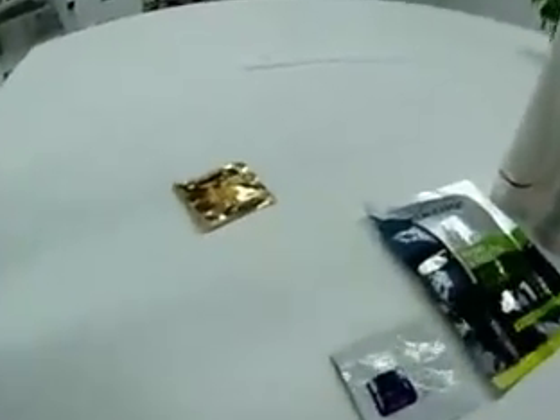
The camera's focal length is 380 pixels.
how far away is point (367, 248) from point (103, 158)
Use millimetres. Leave out the unit. 262
how far away is point (29, 327) from point (530, 379)
Use millimetres. Leave out the unit. 324
how far away is point (474, 47) from point (148, 315)
Use millimetres. Leave out the unit. 860
Tell me how far into the scene point (148, 315) sits, measured from the camera. Use millimetres. Leave out the unit. 214
How far away does point (530, 379) sit from the point where this was shot, in millimetres? Leave out the unit. 175
Relative to the camera, is point (474, 47) nearer than point (29, 327)? No.
i need the depth for point (264, 72)
Use millimetres. Leave out the unit. 493
quick q: point (103, 158) under 500mm from the cam? Yes.
